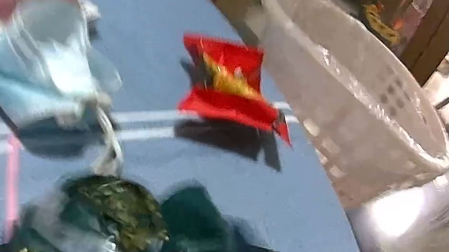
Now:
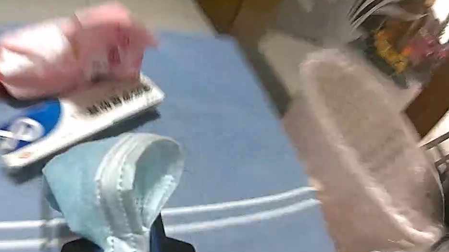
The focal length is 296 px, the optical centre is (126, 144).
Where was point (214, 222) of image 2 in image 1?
[157, 131]
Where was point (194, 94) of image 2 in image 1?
[143, 18]
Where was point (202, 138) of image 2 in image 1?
[148, 53]
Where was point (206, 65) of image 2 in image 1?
out of view
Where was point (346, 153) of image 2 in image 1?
[322, 57]
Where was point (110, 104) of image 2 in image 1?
hidden
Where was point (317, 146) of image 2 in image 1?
[288, 60]
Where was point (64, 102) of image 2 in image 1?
out of view
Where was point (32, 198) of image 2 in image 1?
out of view
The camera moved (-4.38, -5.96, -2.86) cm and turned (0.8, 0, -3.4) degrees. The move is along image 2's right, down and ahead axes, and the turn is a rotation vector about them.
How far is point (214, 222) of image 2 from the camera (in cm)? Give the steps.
Same point in image 1: (157, 131)
Lens distortion: too large to triangulate
Depth by eye ≈ 19.8 cm
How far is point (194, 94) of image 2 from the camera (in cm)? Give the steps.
Same point in image 1: (143, 18)
Lens distortion: too large to triangulate
Depth by eye ≈ 27.6 cm
